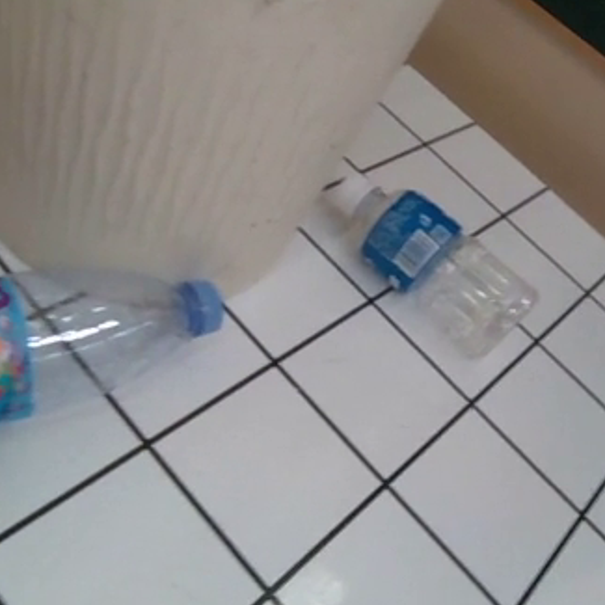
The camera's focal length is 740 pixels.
Would moving the gripper 20 in in its pointing direction leave it still before the big round cream-white bin seen at (172, 54)? Return a boolean.
Answer: false
The big round cream-white bin seen at (172, 54) — how much sideways and how much up or down to line up (inches)? Reply in plain English.
Answer: The sideways and vertical offset from the gripper's axis to the big round cream-white bin seen at (172, 54) is 2.8 in left and 0.8 in up.
